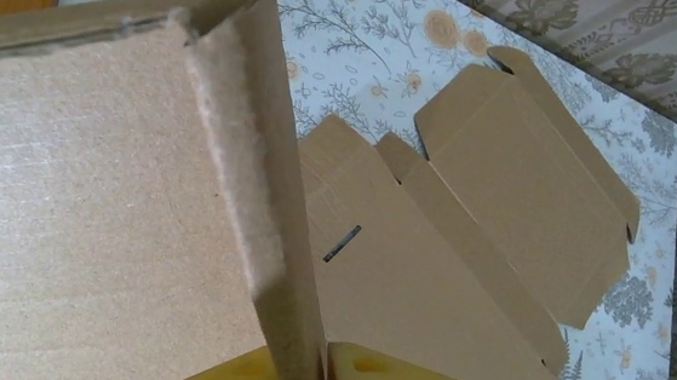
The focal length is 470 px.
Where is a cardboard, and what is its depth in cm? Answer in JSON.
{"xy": [503, 140], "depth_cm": 44.0}
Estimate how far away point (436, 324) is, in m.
0.379
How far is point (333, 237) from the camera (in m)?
0.359
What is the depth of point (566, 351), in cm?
43.3
